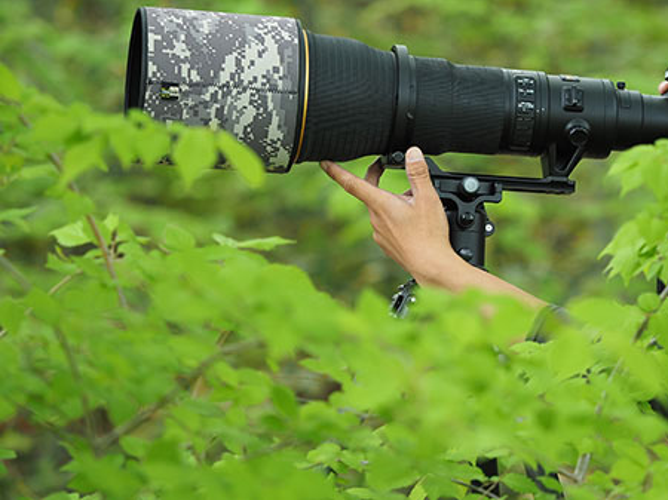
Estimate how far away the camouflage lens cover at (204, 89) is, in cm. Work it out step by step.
Edges: (124, 90), (304, 90)
Actual size ≈ 19.5 cm
Size in pixels = 304 - 124 = 180 px
Focal length ≈ 5430 px
Depth = focal length * actual size / size in pixels = 5430 * 19.5 / 180 = 588.2 cm
